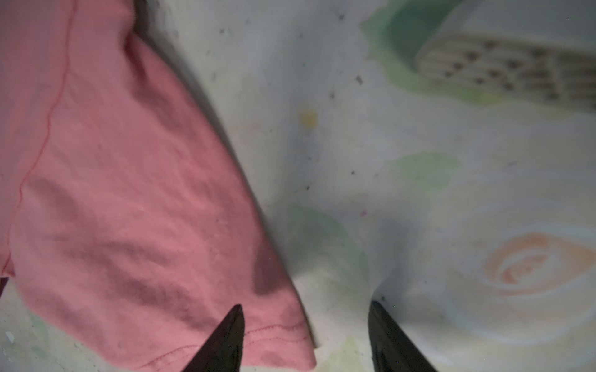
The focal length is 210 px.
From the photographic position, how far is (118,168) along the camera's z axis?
0.103 m

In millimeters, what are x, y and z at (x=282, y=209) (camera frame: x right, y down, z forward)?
(-9, 7, 94)

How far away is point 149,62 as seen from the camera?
86 millimetres

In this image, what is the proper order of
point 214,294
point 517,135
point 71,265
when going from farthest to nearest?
point 71,265 > point 214,294 > point 517,135

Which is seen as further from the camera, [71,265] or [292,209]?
[71,265]

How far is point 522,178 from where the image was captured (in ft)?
0.225

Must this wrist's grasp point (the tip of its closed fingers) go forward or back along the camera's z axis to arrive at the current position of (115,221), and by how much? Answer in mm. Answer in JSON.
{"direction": "forward", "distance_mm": 23}

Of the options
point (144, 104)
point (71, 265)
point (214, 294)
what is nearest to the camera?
point (144, 104)

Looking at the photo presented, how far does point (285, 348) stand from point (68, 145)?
15.0cm

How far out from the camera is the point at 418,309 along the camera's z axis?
0.089m

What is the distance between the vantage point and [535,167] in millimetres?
67

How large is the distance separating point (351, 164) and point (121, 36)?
0.340 ft

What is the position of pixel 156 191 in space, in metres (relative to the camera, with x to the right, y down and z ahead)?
(-0.071, -0.001, 0.102)

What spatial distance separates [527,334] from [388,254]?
58 mm

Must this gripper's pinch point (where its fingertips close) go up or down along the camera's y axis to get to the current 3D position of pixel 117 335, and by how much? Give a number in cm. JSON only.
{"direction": "down", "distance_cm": 4.2}

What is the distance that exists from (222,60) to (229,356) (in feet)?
0.344

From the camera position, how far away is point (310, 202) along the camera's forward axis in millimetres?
90

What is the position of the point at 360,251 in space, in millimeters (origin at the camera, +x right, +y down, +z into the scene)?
(25, 23, 89)

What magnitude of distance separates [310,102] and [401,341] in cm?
8.5

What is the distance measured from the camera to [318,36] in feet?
0.242

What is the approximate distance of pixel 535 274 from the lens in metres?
0.074

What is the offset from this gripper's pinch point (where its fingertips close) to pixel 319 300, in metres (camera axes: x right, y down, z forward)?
(0.010, -0.002, 0.006)

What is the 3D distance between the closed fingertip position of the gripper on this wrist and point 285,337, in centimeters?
2.7

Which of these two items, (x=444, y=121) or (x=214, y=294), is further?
(x=214, y=294)

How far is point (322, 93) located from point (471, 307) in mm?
98

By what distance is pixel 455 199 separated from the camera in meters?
0.075

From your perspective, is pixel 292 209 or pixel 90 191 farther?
pixel 90 191
